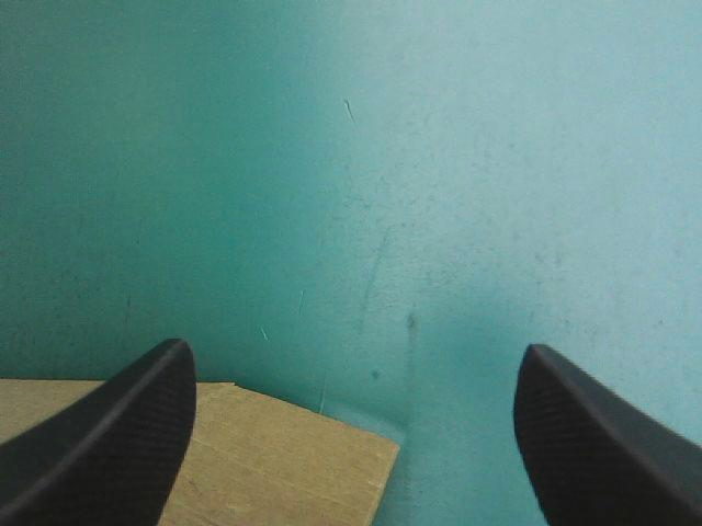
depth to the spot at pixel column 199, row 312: 35.7 cm.
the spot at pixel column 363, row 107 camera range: 34.7 cm.
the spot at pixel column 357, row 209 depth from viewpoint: 33.9 cm.
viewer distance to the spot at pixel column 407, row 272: 32.7 cm.
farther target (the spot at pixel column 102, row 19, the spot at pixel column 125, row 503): The spot at pixel column 102, row 19.
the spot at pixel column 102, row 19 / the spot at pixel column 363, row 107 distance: 21.4 cm.
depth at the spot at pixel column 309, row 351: 33.5 cm.
